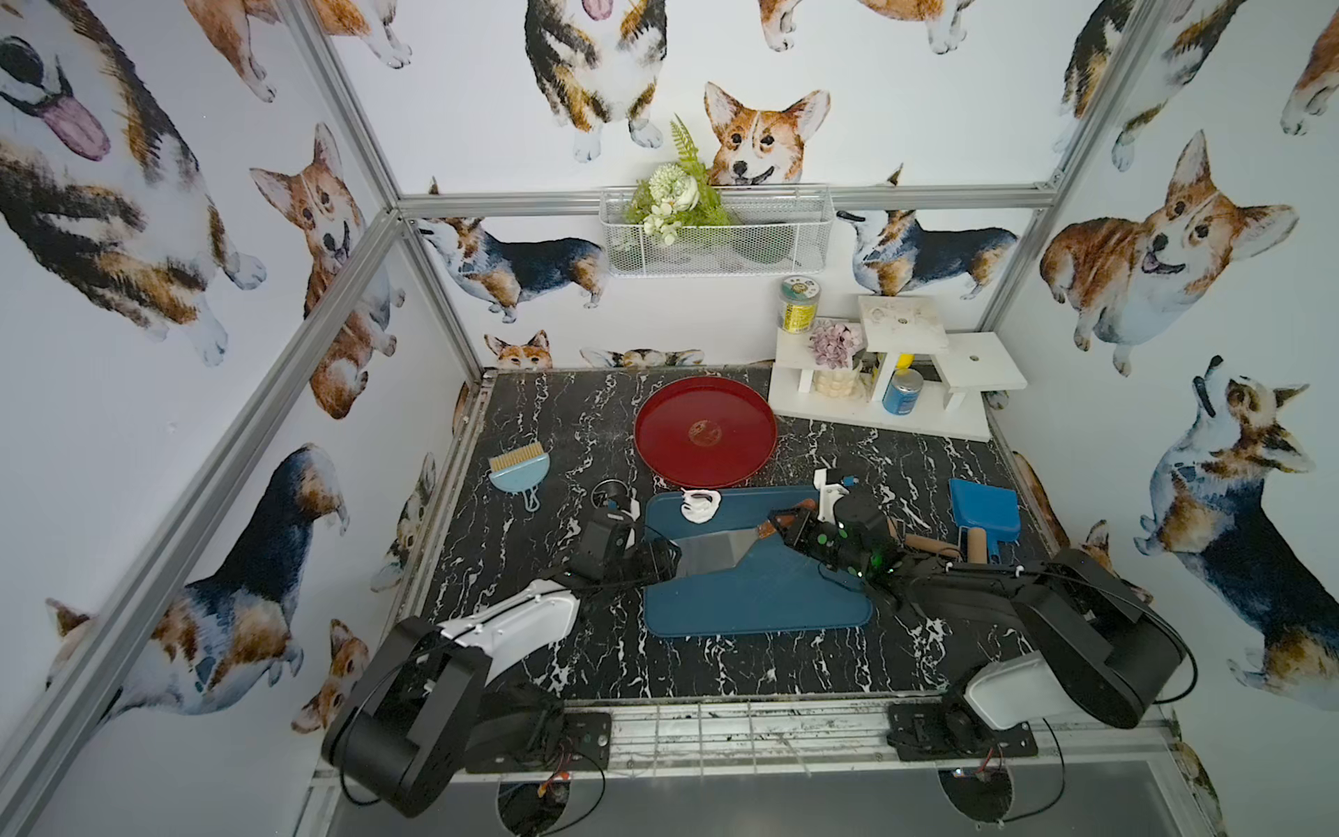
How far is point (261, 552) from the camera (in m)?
0.657
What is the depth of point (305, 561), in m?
0.718
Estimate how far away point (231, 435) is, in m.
0.596
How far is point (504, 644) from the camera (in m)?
0.501
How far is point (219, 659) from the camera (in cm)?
58.9
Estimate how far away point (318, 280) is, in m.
0.757
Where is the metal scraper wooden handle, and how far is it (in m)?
(699, 555), 0.888 m
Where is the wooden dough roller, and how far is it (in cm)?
(977, 536), 93.6 cm
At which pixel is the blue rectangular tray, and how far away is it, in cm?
(773, 589), 89.5 cm
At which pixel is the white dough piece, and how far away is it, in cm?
(699, 506), 98.8 cm
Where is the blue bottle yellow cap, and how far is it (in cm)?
(902, 391), 107.9 cm
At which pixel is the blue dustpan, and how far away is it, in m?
(973, 505), 1.003 m
